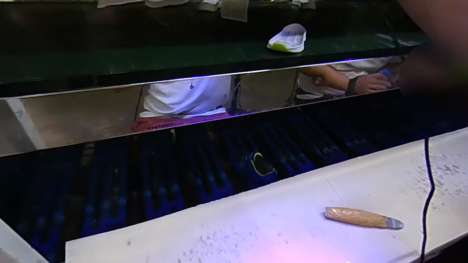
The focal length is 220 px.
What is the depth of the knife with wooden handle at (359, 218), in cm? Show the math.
Edge pixels: (324, 211), (403, 226)
Physical size ≈ 17.9 cm
Size in the image = √((403 − 324)² + (226 − 211)²) = 80 px
Depth = focal length × physical size / size in the image = 220 × 17.9 / 80 = 49.2 cm
